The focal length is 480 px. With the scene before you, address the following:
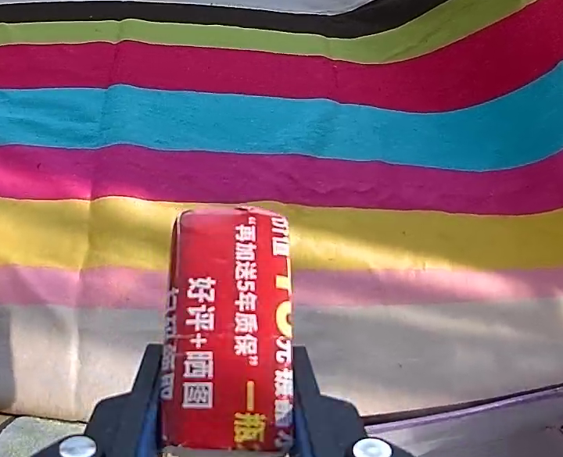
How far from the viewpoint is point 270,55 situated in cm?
38.0

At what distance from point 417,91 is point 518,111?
0.088 m

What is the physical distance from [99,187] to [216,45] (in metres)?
0.182

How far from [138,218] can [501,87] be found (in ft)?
1.003

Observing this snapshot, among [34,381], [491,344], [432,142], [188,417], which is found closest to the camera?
[188,417]

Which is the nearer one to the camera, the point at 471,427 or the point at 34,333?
the point at 34,333

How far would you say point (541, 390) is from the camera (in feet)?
0.783

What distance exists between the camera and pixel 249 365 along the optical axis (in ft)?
0.312

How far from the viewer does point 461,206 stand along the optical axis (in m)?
0.312

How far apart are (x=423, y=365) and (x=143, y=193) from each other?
0.176 meters

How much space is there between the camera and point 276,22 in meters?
0.421

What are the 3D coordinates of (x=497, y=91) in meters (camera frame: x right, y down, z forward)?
(0.182, -0.113, 0.362)

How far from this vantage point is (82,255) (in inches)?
8.95

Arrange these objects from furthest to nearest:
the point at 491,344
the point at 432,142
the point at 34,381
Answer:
the point at 432,142
the point at 491,344
the point at 34,381

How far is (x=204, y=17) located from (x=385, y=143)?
205 mm

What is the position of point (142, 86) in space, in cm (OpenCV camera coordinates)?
(-9.6, -10.1, 31.9)

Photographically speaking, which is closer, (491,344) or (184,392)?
(184,392)

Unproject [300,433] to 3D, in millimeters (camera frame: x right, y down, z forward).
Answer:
(4, 40, 87)

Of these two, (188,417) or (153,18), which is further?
(153,18)

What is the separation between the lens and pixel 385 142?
0.335 meters

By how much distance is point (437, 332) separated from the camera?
0.805 ft

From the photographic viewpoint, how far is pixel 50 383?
0.184 meters

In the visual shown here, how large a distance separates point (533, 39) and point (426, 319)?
26.3cm
